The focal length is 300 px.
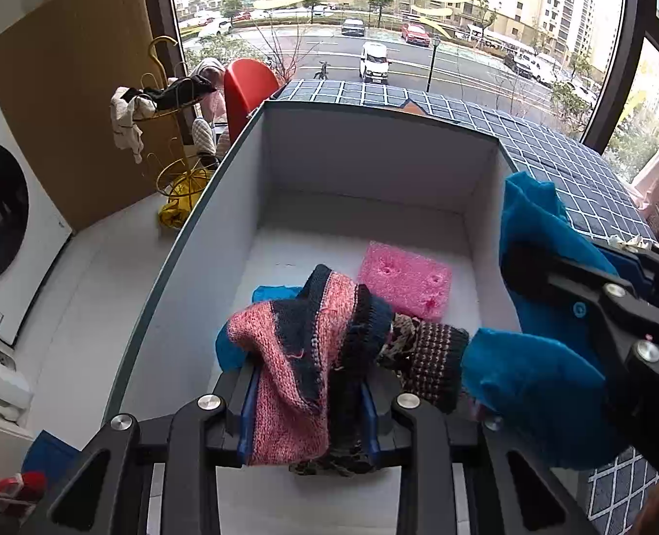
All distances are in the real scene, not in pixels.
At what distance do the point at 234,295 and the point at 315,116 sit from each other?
0.154 m

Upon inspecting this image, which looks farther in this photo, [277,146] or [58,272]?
[58,272]

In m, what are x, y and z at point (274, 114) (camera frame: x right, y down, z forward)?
(-0.042, -0.124, 0.216)

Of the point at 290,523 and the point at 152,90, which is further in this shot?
the point at 152,90

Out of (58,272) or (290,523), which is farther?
(58,272)

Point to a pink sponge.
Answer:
(406, 284)

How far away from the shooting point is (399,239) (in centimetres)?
25.8

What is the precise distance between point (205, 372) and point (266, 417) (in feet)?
0.354

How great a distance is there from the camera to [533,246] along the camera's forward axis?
0.086m

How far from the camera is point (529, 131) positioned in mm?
445

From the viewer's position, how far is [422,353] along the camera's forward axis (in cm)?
16.0

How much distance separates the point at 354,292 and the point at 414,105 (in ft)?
1.480

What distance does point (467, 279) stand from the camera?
0.786 feet

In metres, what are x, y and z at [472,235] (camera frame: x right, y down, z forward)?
(0.133, -0.030, 0.255)

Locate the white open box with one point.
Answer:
(362, 159)

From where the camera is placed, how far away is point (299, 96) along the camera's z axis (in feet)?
1.409

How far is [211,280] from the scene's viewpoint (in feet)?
0.568

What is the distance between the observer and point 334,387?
9.0cm

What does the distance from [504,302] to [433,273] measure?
0.059 meters
